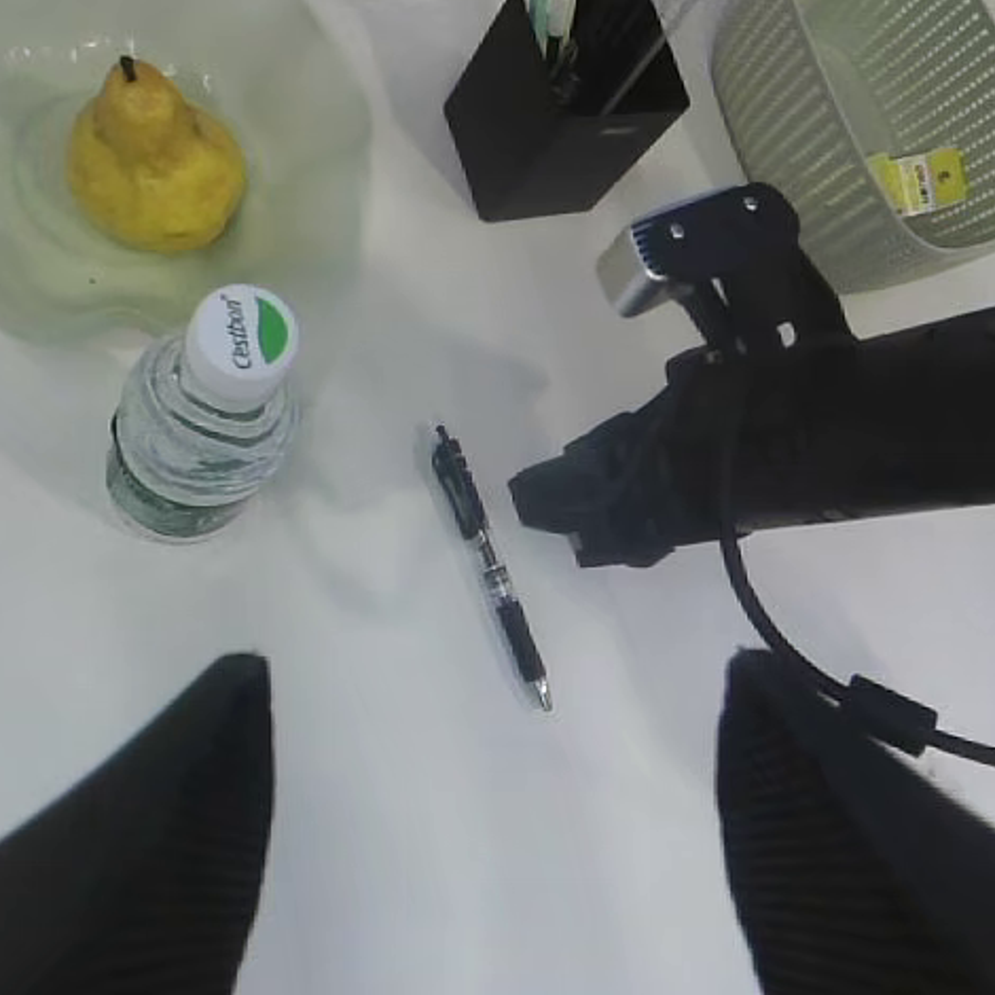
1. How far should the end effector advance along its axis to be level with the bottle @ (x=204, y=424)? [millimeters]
213 mm
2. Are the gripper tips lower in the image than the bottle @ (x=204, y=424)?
yes
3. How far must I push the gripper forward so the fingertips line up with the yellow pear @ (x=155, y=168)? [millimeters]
350 mm
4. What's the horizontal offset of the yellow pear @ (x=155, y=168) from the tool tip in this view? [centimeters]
left by 14.1 cm
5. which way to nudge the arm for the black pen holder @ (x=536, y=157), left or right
right
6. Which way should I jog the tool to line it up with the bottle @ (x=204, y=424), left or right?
left
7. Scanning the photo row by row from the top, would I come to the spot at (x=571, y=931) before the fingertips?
no
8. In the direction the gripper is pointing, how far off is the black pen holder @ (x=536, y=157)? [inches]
16.9 in
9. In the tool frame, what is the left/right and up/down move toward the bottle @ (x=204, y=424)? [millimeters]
left by 92 mm / down by 39 mm
